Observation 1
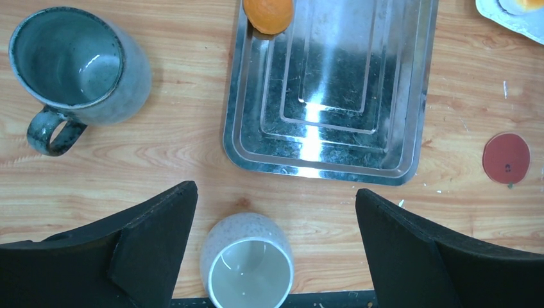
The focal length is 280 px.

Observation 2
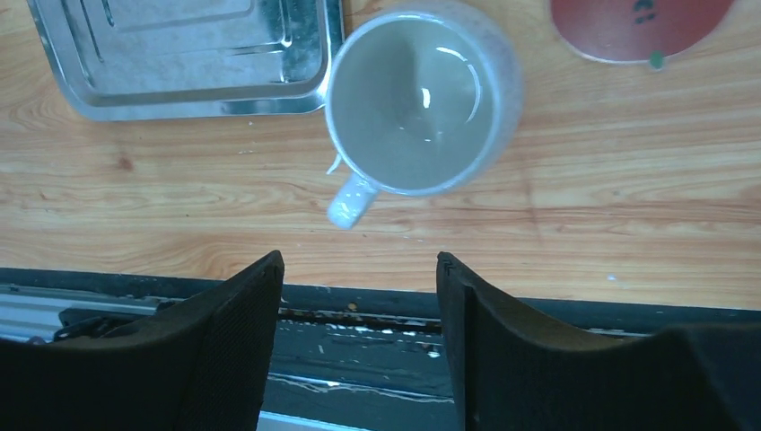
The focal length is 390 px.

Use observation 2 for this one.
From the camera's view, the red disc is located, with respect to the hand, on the right.
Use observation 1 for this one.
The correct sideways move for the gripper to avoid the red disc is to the left.
